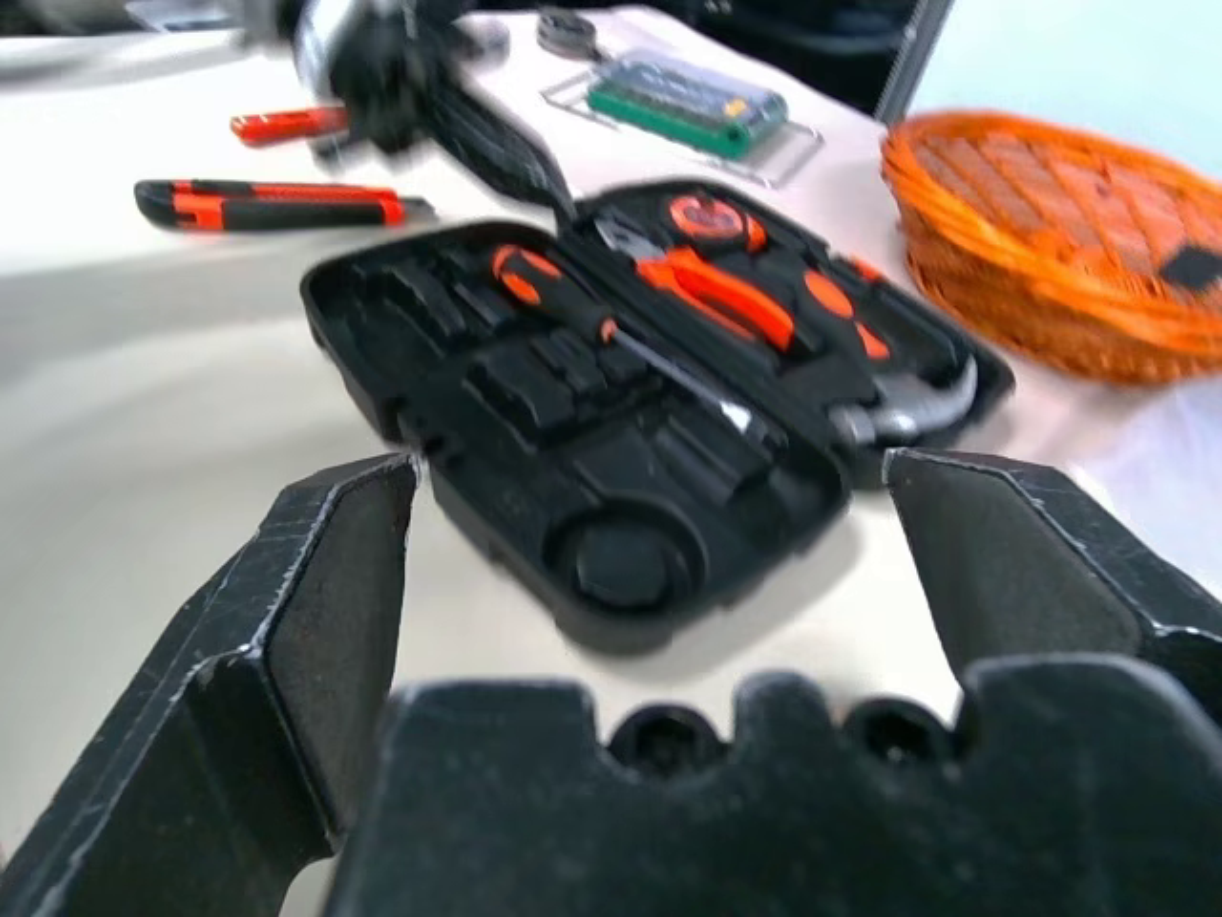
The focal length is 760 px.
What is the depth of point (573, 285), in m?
0.366
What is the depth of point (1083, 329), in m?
0.396
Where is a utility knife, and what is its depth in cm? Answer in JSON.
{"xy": [279, 199], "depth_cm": 40.6}
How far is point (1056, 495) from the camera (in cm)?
7.2
